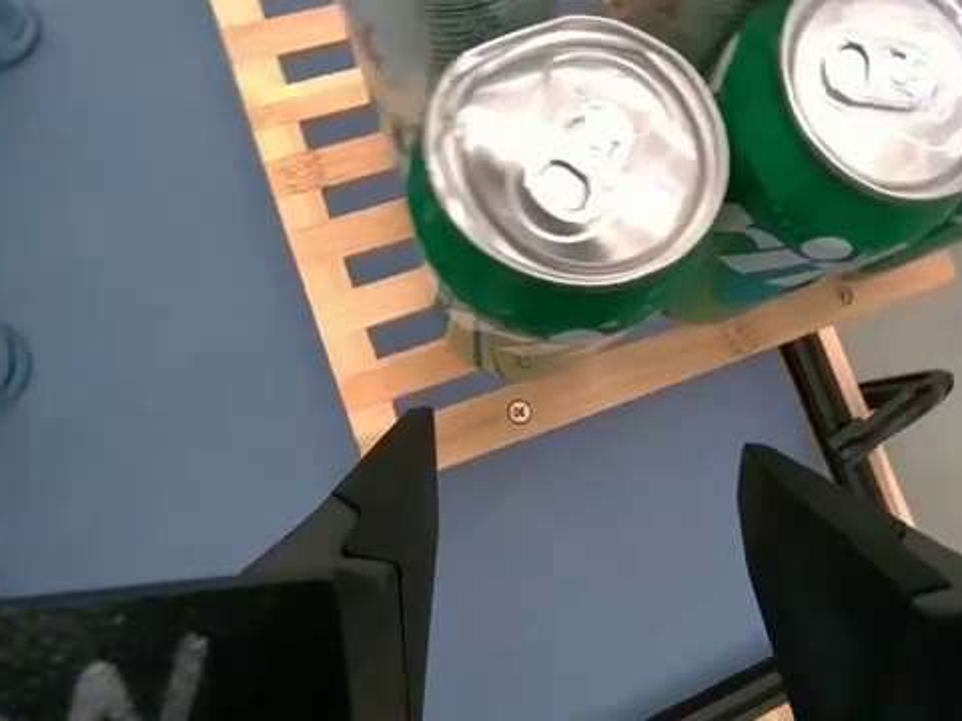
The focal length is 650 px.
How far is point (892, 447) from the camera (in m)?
1.31
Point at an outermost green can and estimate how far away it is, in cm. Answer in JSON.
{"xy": [568, 177], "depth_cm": 11.5}
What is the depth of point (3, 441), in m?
0.34
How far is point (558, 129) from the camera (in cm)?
11.5
